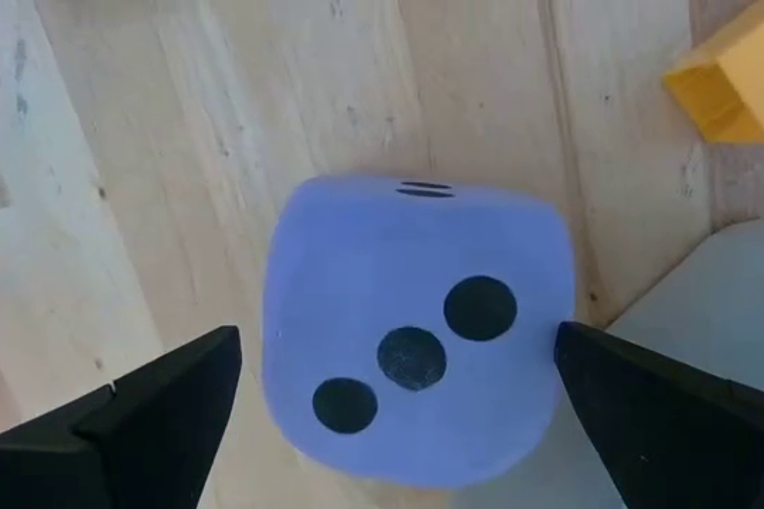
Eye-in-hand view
Would the yellow block at <744, 85> remain out ahead of the end effector after it moves 0.9 inches forward? -> Yes.
how should the end effector move to reach the purple die at <413, 359>, relative to itself
(in inches) -> 0.2 inches to the right, then 0.2 inches down, then 0.0 inches back.
Should the arm shift up or down, in the image from its camera, to be aimed at the yellow block at <744, 85>? -> Up.
